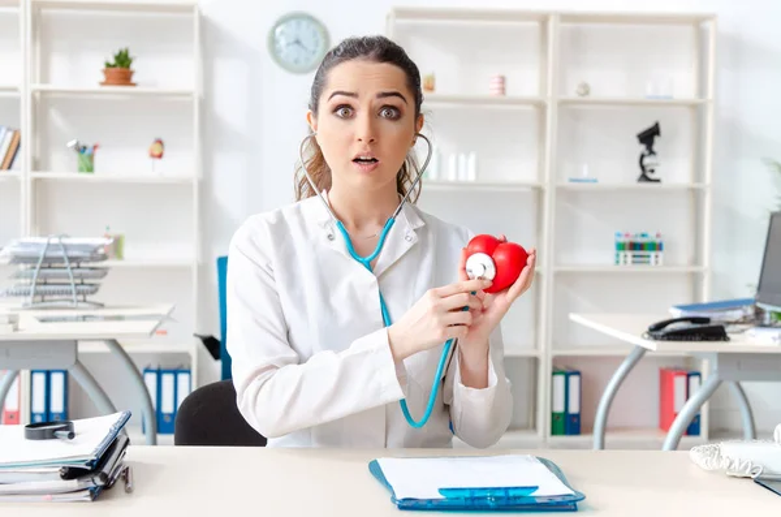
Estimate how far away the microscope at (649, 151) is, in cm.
458.6
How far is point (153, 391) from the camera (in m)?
4.344
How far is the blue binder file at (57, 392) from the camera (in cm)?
425.8
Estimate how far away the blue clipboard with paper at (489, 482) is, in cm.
111.3
